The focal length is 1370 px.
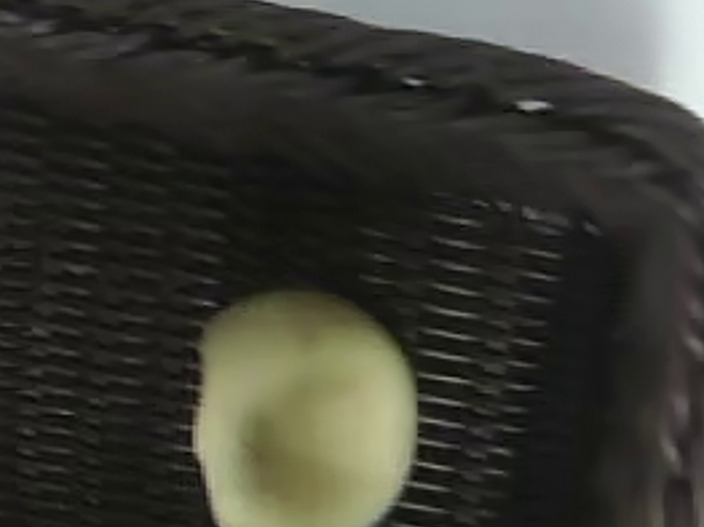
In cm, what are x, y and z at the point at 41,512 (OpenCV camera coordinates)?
(-8.4, 6.8, 37.3)

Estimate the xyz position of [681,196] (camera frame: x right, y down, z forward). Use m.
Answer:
(0.053, -0.011, 0.219)

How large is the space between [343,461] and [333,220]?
67 mm

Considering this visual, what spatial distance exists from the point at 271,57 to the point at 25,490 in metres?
0.18

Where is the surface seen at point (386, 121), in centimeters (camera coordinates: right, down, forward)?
(0.6, -2.4, 23.9)

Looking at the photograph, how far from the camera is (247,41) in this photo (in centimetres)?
25.2

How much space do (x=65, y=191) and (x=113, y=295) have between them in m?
0.03

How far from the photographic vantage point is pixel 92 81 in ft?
0.94

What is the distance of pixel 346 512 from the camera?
307 mm

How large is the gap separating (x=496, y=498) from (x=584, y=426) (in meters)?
0.03

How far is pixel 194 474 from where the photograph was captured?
0.36 m

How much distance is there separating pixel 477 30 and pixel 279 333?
3.54 inches

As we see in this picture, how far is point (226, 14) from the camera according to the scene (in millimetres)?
257

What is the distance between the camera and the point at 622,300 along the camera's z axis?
316 mm

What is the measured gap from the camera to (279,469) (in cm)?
30.4

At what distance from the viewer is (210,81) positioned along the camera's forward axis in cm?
25.5

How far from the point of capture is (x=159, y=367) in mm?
361

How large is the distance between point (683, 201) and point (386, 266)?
0.417 ft
